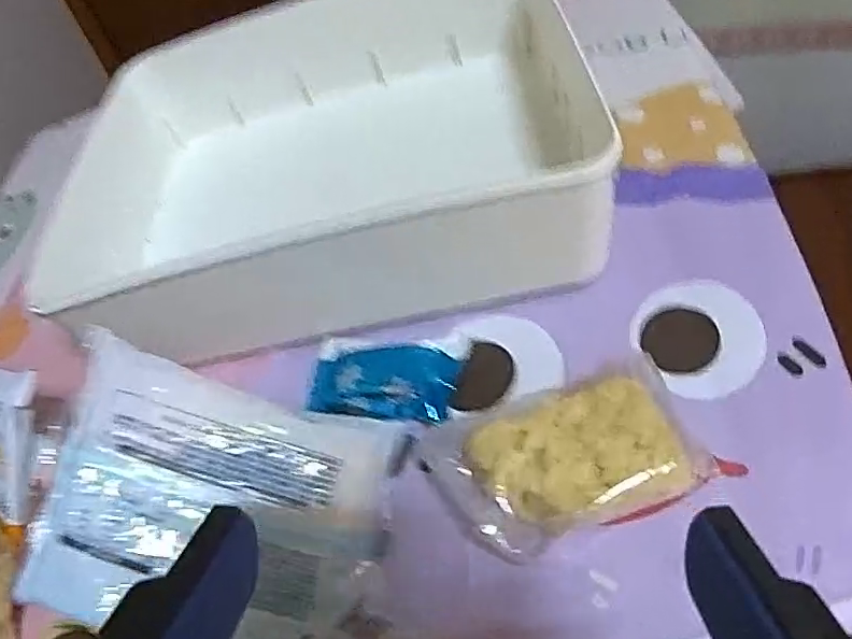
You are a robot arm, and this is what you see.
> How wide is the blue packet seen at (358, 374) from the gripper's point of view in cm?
About 3.7 cm, judging by the image.
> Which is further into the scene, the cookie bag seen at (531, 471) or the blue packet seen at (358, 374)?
The blue packet is the more distant one.
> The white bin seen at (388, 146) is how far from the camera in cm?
It's about 43.0 cm away.
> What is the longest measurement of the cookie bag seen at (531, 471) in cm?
Around 10.2 cm, longest side.
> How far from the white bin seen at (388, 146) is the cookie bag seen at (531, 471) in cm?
Straight line: 26.3 cm.
